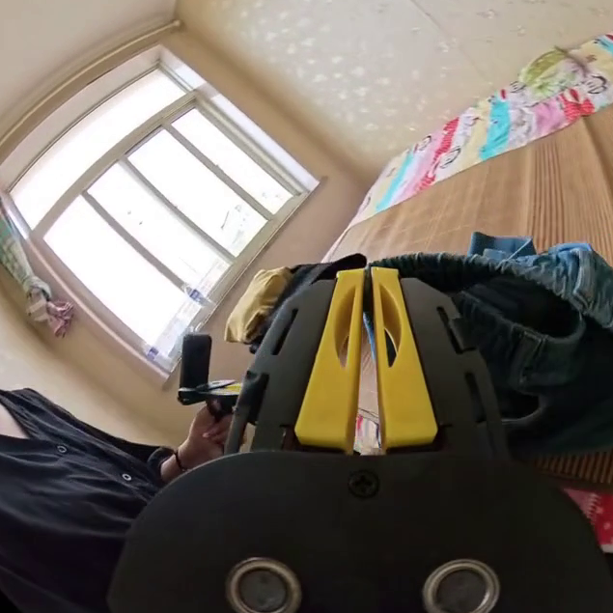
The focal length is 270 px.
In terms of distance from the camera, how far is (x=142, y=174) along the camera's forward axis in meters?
1.79

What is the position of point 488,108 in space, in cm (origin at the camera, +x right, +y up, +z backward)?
(86.2, 97.8, -89.7)

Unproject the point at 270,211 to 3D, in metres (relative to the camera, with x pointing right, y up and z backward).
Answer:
(-0.313, 0.764, -2.159)

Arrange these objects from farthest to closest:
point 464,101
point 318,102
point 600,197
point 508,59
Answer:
point 318,102, point 464,101, point 508,59, point 600,197

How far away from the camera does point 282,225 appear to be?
195.8cm

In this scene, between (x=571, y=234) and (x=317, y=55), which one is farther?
(x=317, y=55)

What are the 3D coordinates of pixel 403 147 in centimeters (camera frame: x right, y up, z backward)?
(65.5, 113.9, -163.7)

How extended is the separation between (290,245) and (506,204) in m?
1.61

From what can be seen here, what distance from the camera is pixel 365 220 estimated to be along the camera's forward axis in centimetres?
138.8

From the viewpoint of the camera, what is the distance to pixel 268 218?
2141 mm

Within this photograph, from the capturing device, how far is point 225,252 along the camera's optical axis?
2007 mm

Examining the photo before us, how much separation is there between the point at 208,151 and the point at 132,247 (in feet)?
3.22

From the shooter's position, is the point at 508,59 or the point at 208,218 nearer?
the point at 508,59

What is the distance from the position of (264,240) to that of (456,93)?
5.383 feet

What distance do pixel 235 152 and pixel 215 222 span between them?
0.66 metres

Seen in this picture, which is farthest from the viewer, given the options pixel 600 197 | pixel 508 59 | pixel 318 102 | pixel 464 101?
pixel 318 102

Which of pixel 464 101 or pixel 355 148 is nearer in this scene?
pixel 464 101

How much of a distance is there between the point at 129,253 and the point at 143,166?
690 mm

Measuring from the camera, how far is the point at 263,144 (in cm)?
203.1

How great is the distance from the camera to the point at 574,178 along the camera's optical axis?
13.24 inches

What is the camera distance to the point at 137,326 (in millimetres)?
1763

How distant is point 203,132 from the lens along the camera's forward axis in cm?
196.9

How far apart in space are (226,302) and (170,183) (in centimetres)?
103.9
